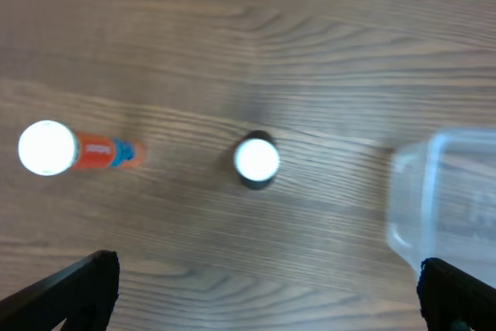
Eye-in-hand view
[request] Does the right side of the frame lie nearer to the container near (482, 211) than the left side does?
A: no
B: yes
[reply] B
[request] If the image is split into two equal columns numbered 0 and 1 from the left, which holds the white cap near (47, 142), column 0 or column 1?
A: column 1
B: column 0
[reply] B
